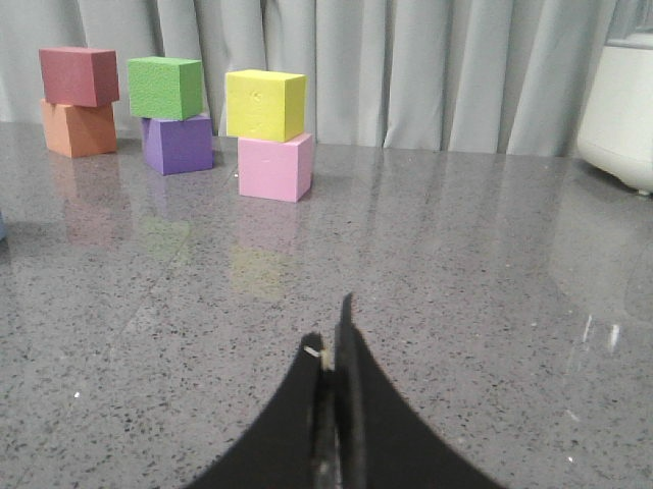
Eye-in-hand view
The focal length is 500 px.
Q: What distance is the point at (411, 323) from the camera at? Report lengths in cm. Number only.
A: 31.3
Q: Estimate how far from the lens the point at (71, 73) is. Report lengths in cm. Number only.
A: 57.0
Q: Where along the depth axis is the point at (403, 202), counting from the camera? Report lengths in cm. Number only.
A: 53.1
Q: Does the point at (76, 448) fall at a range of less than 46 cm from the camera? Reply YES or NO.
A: YES.
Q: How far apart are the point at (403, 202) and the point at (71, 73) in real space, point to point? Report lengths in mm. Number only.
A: 398
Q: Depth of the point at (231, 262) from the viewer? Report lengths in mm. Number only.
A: 377
